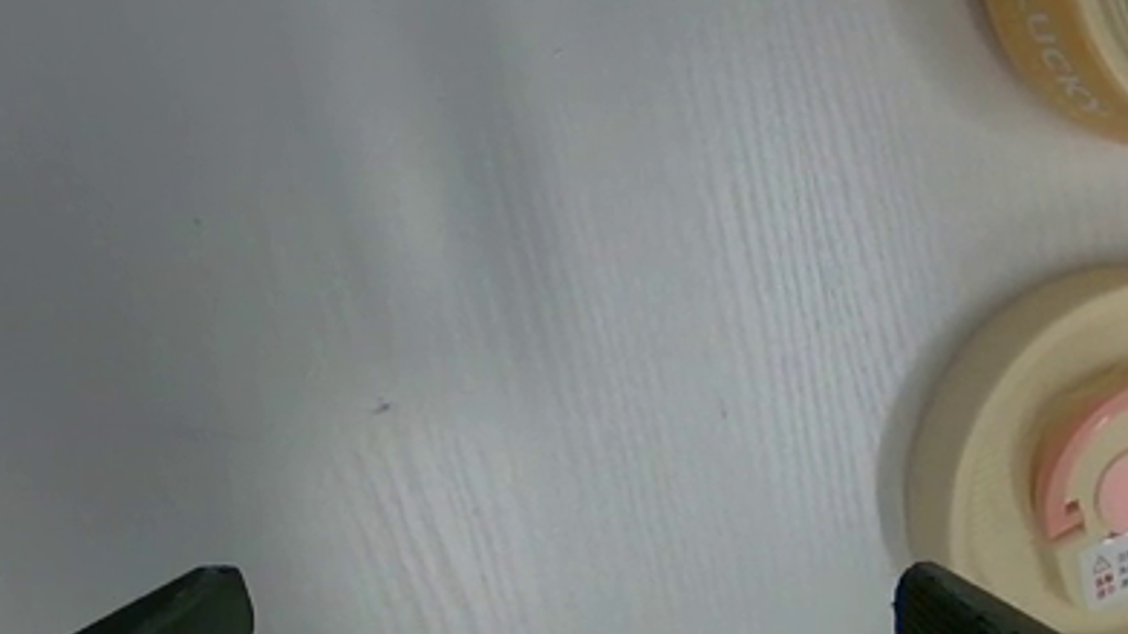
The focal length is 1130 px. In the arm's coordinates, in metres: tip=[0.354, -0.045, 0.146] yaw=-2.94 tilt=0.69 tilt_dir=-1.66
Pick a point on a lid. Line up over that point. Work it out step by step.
Lid: pixel (1112, 433)
Where the gripper would land: (443, 419)
Offset right in the image: about 0.175 m
Offset up in the image: about -0.008 m
Image right, in the arm's axes = (cos(yaw), sin(yaw)) = (cos(-2.94), sin(-2.94)) = (-0.980, -0.200)
Image up, in the arm's axes = (-sin(yaw), cos(yaw)) = (0.200, -0.980)
Move = offset right * image right + offset up * image up = 0.175 * (-0.980, -0.200) + (-0.008) * (0.200, -0.980) = (-0.173, -0.027) m
Target = tip + move = (0.354, -0.045) + (-0.173, -0.027) = (0.181, -0.072) m
Length of the move = sqrt((-0.173)^2 + (-0.027)^2) = 0.175 m
Already lined up (within 0.02 m)? 0.175 >= 0.02, so no
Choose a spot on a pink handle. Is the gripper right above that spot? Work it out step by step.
Pink handle: pixel (1063, 517)
Where the gripper would land: (443, 419)
Offset right in the image: about 0.163 m
Offset up in the image: about -0.031 m
Image right, in the arm's axes = (cos(yaw), sin(yaw)) = (cos(-2.94), sin(-2.94)) = (-0.980, -0.200)
Image up, in the arm's axes = (-sin(yaw), cos(yaw)) = (0.200, -0.980)
Move = offset right * image right + offset up * image up = 0.163 * (-0.980, -0.200) + (-0.031) * (0.200, -0.980) = (-0.166, -0.002) m
Target = tip + move = (0.354, -0.045) + (-0.166, -0.002) = (0.188, -0.047) m
Length of the move = sqrt((-0.166)^2 + (-0.002)^2) = 0.166 m
Lined up (within 0.02 m)? 0.166 >= 0.02, so no
